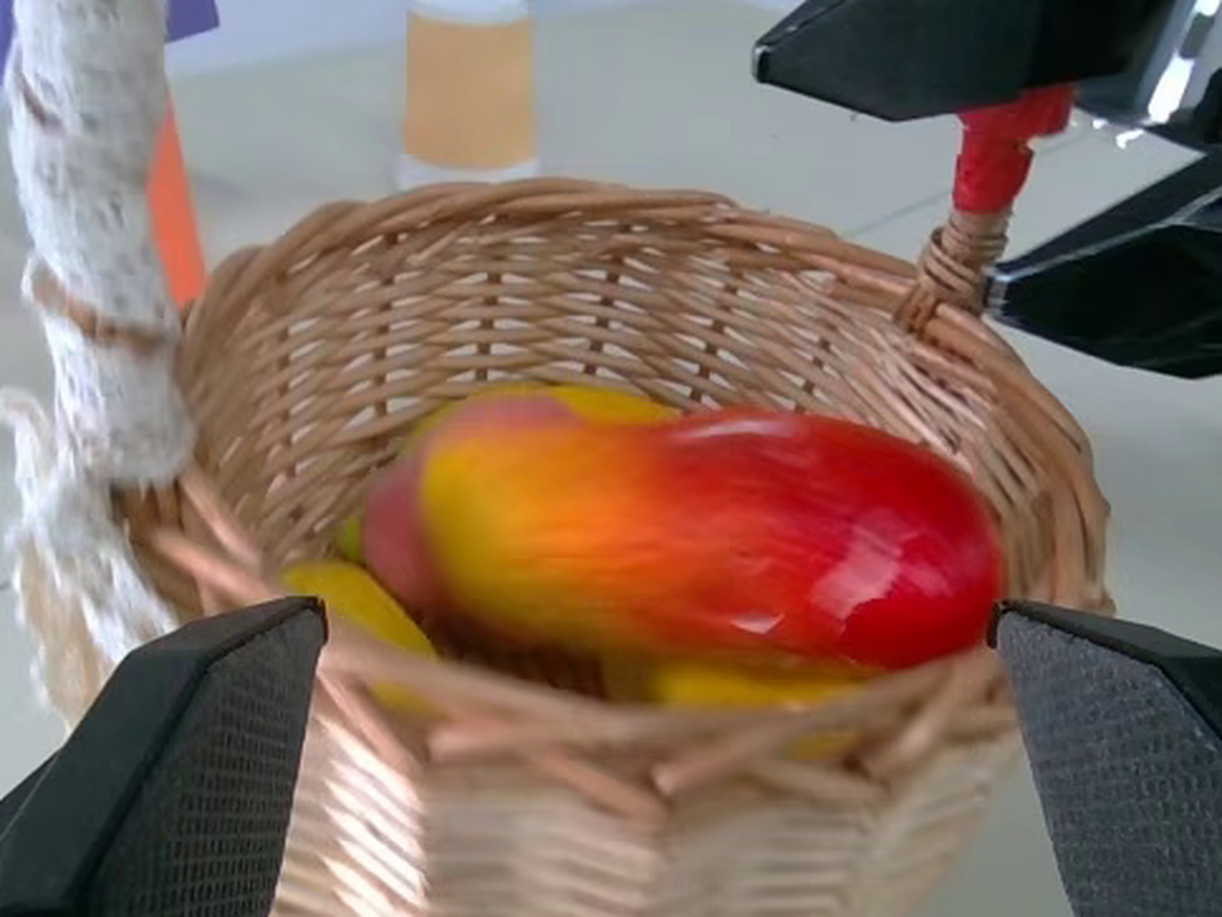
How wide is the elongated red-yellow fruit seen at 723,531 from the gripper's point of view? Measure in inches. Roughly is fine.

For the elongated red-yellow fruit seen at 723,531, the width is 2 in.

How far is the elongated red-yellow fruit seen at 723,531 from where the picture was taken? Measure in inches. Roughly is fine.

In camera coordinates, the elongated red-yellow fruit seen at 723,531 has a depth of 7 in.

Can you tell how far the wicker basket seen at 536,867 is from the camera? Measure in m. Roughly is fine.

Looking through the camera, the wicker basket seen at 536,867 is about 0.14 m away.

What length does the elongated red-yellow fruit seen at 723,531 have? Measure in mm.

In real life, the elongated red-yellow fruit seen at 723,531 is about 132 mm long.

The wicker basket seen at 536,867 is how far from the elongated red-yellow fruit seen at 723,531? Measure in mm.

Between the elongated red-yellow fruit seen at 723,531 and the wicker basket seen at 536,867, the distance is 68 mm.

